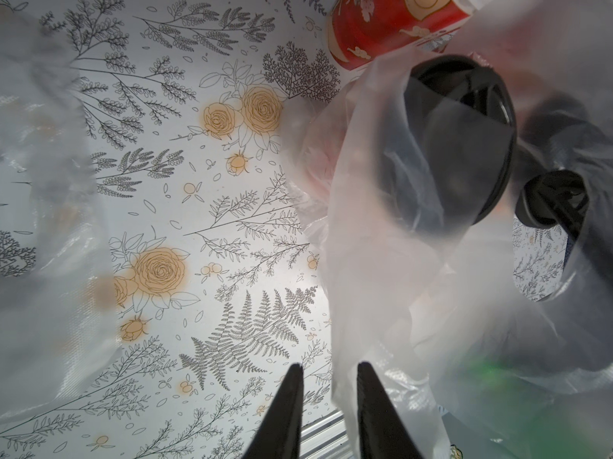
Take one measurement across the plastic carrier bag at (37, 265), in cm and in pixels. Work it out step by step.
Real size ≈ 28.6 cm
Edges: (37, 26), (37, 413)
Apparent size = 413 - 26 = 387 px
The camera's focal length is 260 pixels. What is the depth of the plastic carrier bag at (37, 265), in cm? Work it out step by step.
Distance from the camera = focal length · real size / apparent size = 260 · 28.6 / 387 = 19.2 cm
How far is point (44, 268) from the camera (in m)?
0.204
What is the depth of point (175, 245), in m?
0.242
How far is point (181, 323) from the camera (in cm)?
25.8
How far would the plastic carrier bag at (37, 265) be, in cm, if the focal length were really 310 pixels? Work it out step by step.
Distance from the camera = focal length · real size / apparent size = 310 · 28.6 / 387 = 22.9 cm
